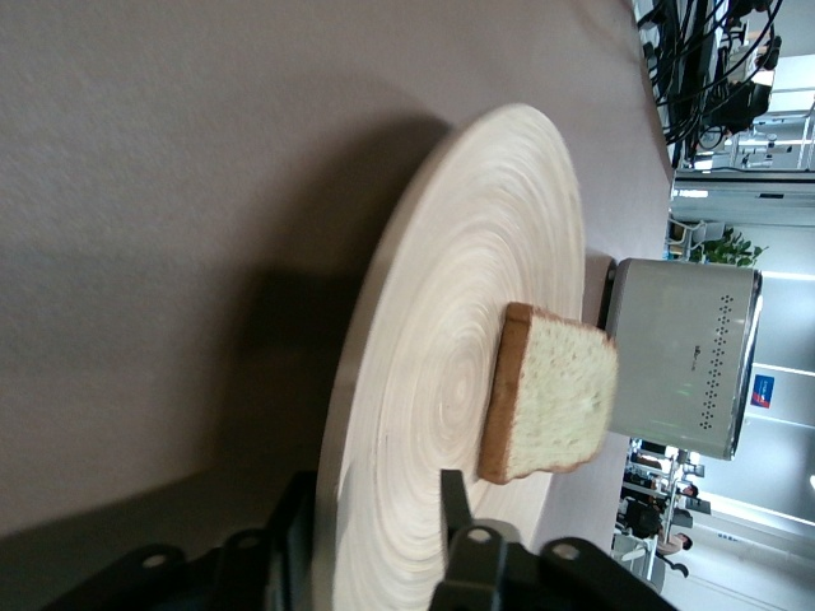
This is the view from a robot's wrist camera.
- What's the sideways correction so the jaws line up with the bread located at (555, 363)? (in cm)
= right 10.4
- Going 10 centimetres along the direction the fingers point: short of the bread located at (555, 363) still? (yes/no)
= yes
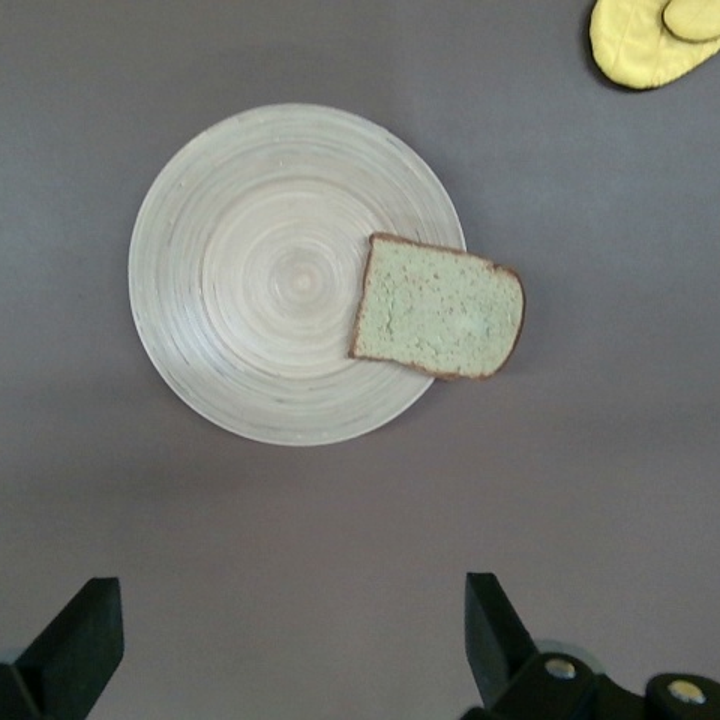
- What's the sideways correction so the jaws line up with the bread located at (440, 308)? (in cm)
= right 10.2
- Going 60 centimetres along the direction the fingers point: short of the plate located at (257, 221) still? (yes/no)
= no
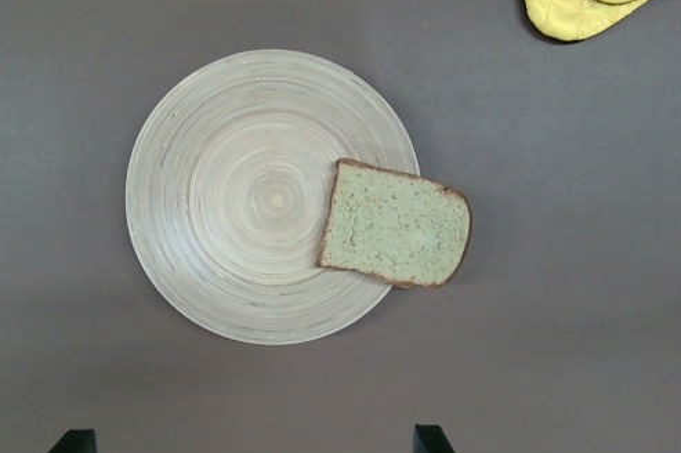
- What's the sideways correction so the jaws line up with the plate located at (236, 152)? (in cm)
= left 4.8
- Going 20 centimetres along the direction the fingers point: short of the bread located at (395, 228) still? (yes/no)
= yes
